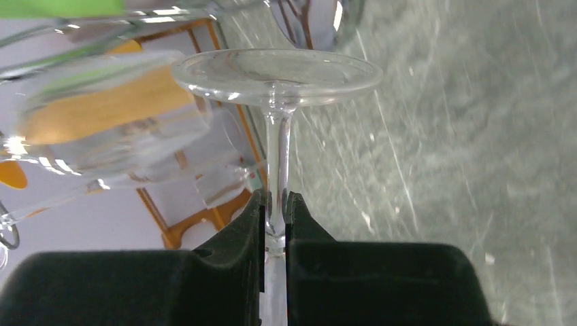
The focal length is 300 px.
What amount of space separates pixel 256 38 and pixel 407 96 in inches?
11.61

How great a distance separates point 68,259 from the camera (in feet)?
0.106

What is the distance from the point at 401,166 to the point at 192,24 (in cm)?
54.4

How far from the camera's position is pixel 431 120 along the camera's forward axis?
248 millimetres

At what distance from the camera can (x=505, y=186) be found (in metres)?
0.217

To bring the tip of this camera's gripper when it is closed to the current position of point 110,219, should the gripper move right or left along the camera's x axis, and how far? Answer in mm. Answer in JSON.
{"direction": "left", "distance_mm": 500}

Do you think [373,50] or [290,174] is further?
[290,174]

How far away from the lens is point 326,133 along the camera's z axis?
412 mm

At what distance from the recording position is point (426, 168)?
27.7cm

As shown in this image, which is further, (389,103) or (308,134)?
(308,134)

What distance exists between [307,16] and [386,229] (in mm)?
277

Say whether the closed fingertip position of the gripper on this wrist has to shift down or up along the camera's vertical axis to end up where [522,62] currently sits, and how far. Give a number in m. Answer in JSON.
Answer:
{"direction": "up", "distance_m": 0.077}

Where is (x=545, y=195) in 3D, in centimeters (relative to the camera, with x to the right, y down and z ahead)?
(16.8, 2.2, 19.5)

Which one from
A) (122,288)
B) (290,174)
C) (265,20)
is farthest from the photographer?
(290,174)

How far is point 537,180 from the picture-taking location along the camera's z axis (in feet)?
0.640

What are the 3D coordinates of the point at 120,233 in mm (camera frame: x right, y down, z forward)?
(-478, 197, 805)

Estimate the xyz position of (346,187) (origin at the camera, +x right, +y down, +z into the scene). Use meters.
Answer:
(0.077, 0.037, 0.432)

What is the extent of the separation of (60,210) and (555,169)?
100.1cm

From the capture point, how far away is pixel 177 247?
76.4 centimetres

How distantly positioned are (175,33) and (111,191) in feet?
1.572

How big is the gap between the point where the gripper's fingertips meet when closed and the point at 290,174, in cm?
46.6

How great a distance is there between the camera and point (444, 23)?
20.2 centimetres

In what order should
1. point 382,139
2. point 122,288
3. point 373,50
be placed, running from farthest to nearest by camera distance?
point 382,139 → point 373,50 → point 122,288

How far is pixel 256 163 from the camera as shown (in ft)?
2.337

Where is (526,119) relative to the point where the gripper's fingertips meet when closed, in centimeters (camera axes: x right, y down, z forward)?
(15.3, -4.5, 3.5)

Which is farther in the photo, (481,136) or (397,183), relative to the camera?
(397,183)

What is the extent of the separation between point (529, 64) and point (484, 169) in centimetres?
8.5
